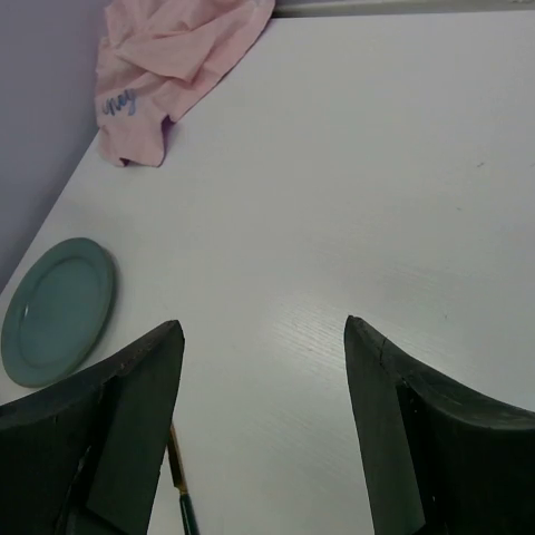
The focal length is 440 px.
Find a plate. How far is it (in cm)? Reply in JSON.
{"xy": [59, 307], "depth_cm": 63.6}
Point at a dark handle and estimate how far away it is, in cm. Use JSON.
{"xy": [185, 504], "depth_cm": 43.1}
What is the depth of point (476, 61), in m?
0.467
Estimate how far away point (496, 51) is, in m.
0.461
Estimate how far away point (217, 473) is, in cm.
43.2
